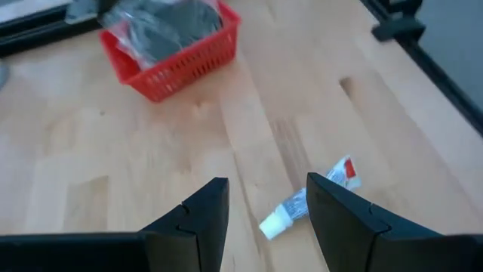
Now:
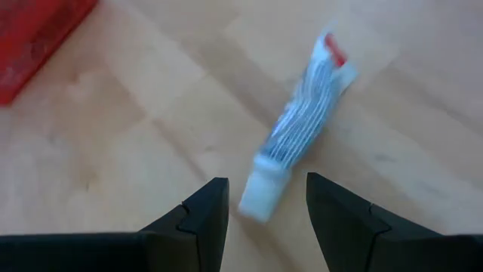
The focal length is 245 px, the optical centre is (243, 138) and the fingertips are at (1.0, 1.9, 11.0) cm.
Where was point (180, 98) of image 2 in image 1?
[253, 146]
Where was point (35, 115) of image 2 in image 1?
[169, 116]
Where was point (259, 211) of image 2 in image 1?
[268, 234]
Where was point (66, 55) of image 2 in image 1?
[198, 86]
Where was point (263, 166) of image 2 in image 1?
[281, 212]
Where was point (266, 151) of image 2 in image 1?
[286, 205]
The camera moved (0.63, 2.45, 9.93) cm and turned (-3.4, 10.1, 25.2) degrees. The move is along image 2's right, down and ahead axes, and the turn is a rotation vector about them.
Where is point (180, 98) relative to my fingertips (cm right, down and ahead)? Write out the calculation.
Match in image 1: (253, 146)
Lens distortion: small
Without the rotation = (253, 146) rotated by (3.4, -10.1, -25.2) degrees = (210, 136)
Shift in y = 136 - 98 = 38 px
Pixels from centre = 136 - 138 = -2 px
Depth = (focal length * move down - pixels from centre * move ahead) / shift = (245 * 2.45 - (-2) * 9.93) / 38 = (600.25 - (-19.86)) / 38 = 620.11 / 38 = 16.3 cm
Right of the camera = (x - centre x) * depth / focal length = (180 - 243) * 16.3 / 245 = -4.2 cm
Down from the camera = (y - centre y) * depth / focal length = (98 - 138) * 16.3 / 245 = -2.7 cm
Offset = (right, down, depth) - fingertips = (-4.2, -2.7, 16.3) - (1.0, 1.9, 11.0) = (-5.2, -4.6, 5.3) cm
Between the fingers? no
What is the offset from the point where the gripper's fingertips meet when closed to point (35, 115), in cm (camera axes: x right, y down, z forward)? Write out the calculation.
Match in image 1: (169, 116)
Lens distortion: small
Without the rotation = (169, 116) rotated by (3.4, -10.1, -25.2) degrees = (114, 146)
Shift in x = 114 - 35 = 79 px
Pixels from centre = 114 - 243 = -129 px
Depth = (focal length * move right - pixels from centre * move ahead) / shift = (245 * 0.63 - (-129) * 9.93) / 79 = (154.35 - (-1280.97)) / 79 = 1435.32 / 79 = 18.2 cm
Right of the camera ≈ -15.7 cm
Down from the camera ≈ -1.7 cm
Offset = (right, down, depth) - fingertips = (-15.7, -1.7, 18.2) - (1.0, 1.9, 11.0) = (-16.7, -3.6, 7.2) cm
Between the fingers? no
